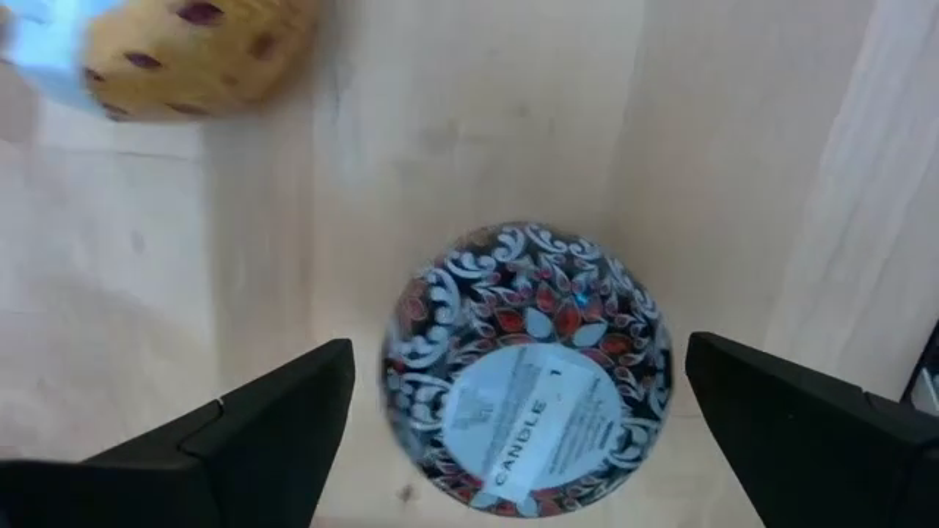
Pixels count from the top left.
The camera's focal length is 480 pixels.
Query: Is the round patterned candle tin's width bigger than 9.6 cm?
Result: no
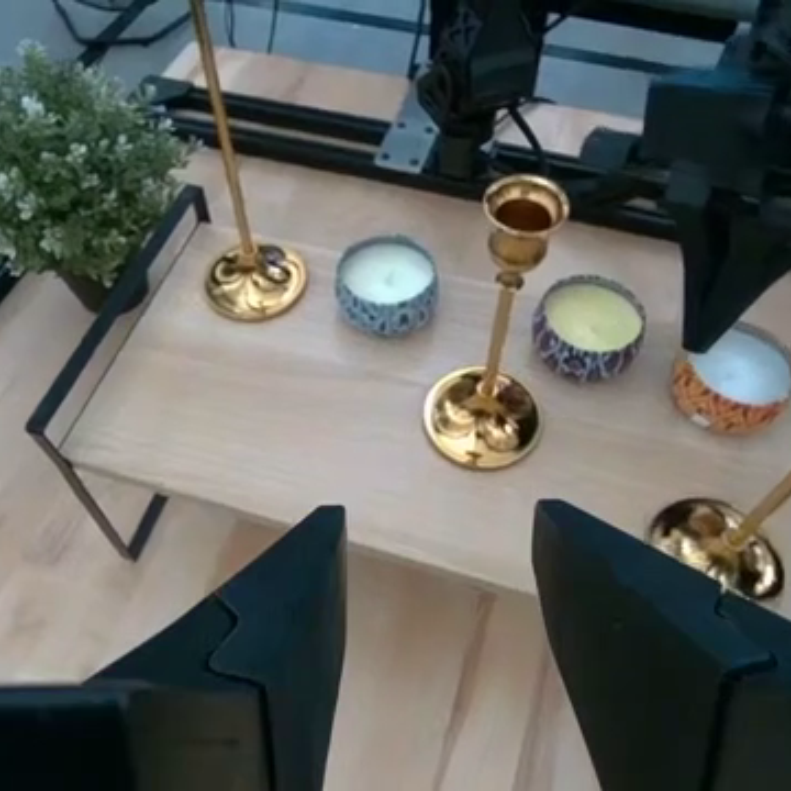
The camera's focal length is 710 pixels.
Query: Is the round candle tin at (589, 317)'s width bigger than 10 cm?
Result: no
